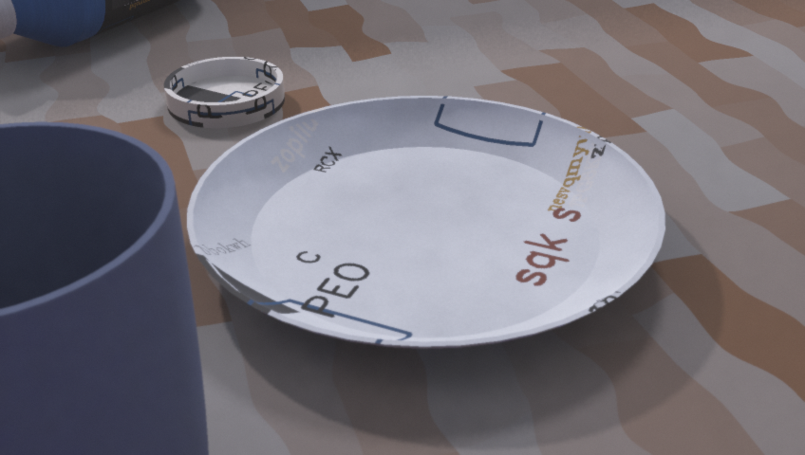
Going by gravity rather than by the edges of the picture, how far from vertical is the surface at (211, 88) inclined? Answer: About 90°
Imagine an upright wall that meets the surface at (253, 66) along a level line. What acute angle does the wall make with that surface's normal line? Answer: About 89°
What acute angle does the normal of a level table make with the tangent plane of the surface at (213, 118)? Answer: About 1°
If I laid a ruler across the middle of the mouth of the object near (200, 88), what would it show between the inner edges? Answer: About 5 cm
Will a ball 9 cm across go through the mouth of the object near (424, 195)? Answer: Yep
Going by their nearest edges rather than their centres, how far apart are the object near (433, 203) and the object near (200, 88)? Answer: About 4 cm
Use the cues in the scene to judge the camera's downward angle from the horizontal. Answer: About 33°
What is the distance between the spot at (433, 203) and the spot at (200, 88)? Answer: About 15 cm
